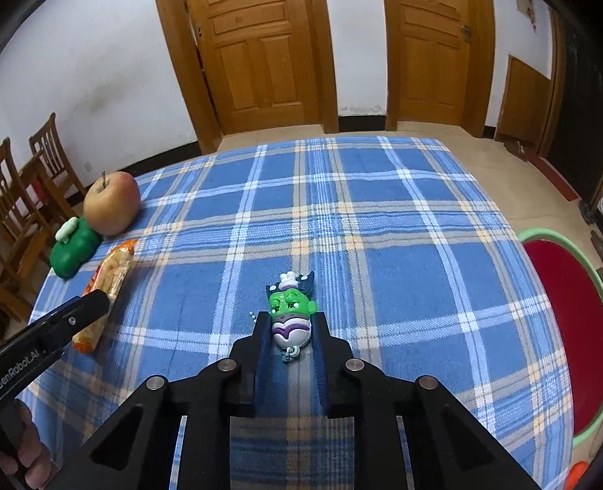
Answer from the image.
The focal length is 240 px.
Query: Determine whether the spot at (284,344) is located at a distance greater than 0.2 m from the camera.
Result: Nope.
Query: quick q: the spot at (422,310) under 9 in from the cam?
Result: Yep.
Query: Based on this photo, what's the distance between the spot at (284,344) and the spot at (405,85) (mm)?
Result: 2020 mm.
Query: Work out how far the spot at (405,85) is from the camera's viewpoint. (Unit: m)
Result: 1.430 m.
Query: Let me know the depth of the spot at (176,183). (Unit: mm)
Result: 256 mm.
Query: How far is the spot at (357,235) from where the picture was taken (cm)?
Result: 16.8 cm.
